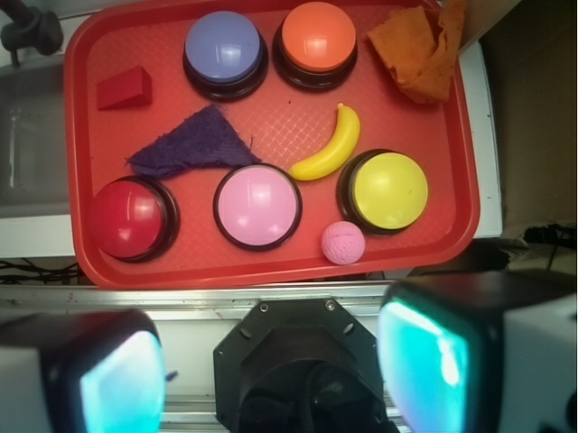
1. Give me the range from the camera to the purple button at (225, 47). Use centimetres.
In camera coordinates, the purple button at (225, 47) has a depth of 26.6 cm.
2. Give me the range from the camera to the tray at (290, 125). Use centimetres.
In camera coordinates, the tray at (290, 125) has a depth of 30.1 cm.
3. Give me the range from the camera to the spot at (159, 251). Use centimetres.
In camera coordinates, the spot at (159, 251) has a depth of 28.2 cm.
